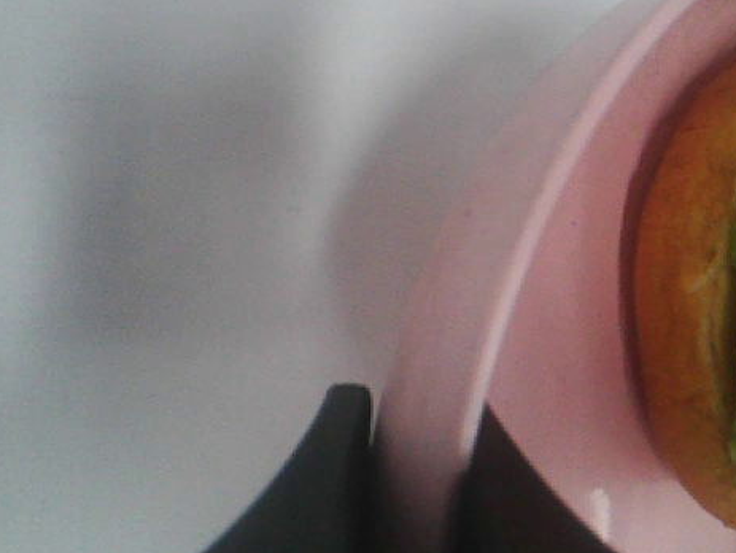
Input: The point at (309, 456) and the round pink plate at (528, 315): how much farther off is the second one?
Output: Something like 4 centimeters.
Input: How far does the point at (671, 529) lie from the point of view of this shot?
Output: Depth: 16 centimeters.
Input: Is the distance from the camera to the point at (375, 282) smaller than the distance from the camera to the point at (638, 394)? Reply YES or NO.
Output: NO
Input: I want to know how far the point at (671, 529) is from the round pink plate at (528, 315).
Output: approx 6 centimeters
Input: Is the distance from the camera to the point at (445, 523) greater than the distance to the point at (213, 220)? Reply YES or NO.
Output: NO
